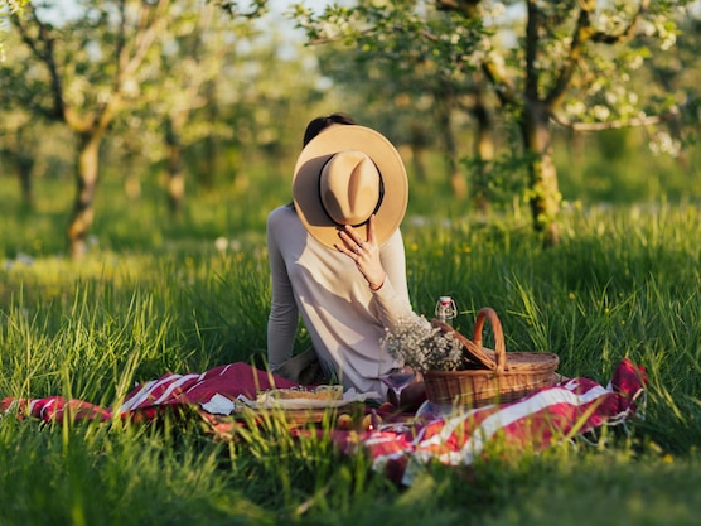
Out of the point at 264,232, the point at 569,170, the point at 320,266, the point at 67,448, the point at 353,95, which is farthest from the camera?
the point at 353,95

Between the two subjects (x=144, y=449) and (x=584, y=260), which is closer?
(x=144, y=449)

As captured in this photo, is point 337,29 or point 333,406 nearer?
point 333,406

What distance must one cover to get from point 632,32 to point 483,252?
1796mm

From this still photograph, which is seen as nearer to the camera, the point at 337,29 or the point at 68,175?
the point at 337,29

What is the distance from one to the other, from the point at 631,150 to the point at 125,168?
12457 mm

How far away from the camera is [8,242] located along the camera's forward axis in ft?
40.3

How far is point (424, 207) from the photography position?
1532 centimetres

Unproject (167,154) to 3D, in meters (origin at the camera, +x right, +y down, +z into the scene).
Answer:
(-3.07, -1.81, 17.43)

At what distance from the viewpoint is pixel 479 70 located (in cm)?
703

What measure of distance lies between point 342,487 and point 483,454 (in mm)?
536

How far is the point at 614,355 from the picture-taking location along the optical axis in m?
4.87

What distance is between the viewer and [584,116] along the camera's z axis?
24.3 feet

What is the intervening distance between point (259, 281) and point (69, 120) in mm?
5278

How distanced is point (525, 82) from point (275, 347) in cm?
340

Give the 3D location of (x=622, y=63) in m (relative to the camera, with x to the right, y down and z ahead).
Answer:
(1.91, -1.40, 7.27)

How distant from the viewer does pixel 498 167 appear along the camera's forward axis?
711 cm

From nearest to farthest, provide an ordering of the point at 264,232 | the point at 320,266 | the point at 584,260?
the point at 320,266 → the point at 584,260 → the point at 264,232

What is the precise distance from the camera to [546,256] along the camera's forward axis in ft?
21.8

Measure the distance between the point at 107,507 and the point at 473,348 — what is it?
1577mm

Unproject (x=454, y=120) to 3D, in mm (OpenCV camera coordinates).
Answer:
(2506, -3432, 25003)

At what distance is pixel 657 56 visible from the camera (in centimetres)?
1632

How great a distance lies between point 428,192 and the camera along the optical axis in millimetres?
17969
